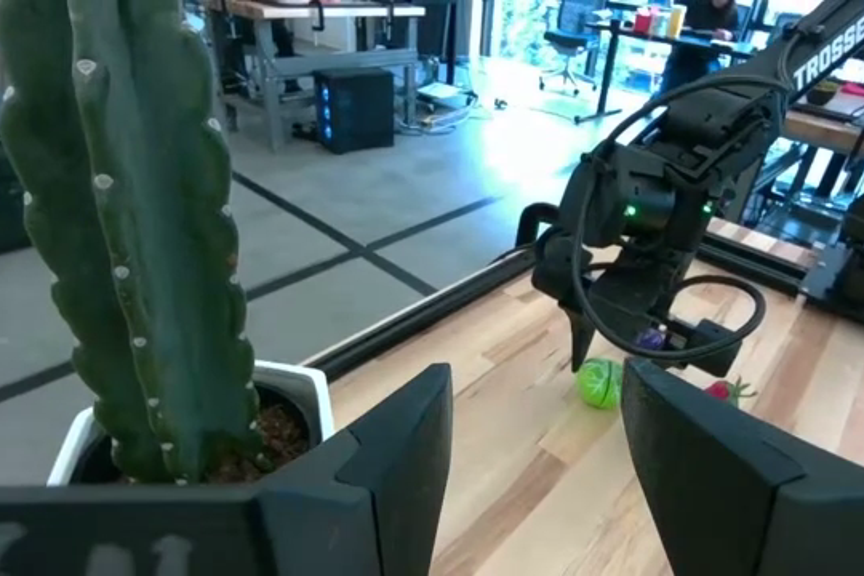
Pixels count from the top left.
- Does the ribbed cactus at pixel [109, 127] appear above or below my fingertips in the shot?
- Above
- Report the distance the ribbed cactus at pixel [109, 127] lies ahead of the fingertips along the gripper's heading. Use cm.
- 6.9 cm
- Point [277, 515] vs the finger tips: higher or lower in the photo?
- Lower
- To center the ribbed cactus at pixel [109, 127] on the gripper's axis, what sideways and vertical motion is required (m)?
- Left by 0.127 m, up by 0.050 m
